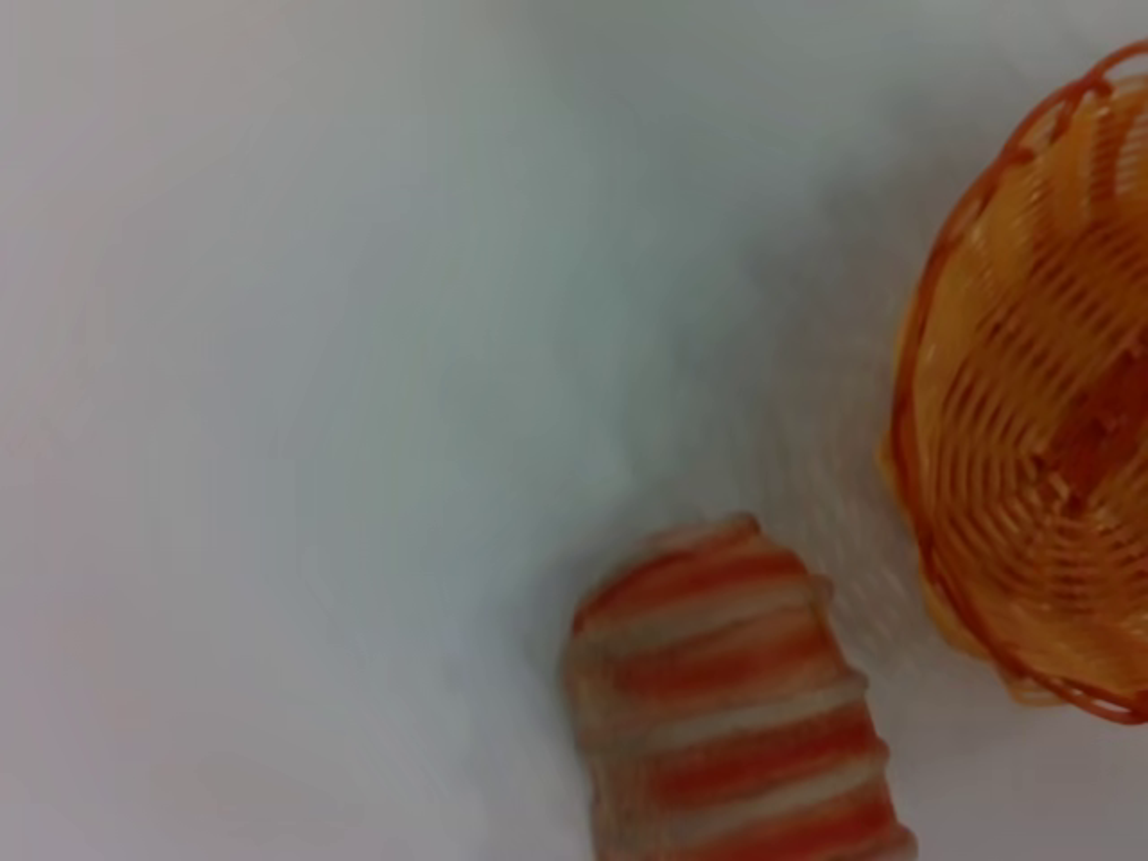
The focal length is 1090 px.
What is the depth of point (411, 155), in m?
0.27
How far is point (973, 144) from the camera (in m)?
0.30
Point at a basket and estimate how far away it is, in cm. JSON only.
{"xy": [1059, 413], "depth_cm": 27.4}
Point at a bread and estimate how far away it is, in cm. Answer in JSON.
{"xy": [736, 720], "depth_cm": 21.4}
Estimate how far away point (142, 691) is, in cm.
23.0
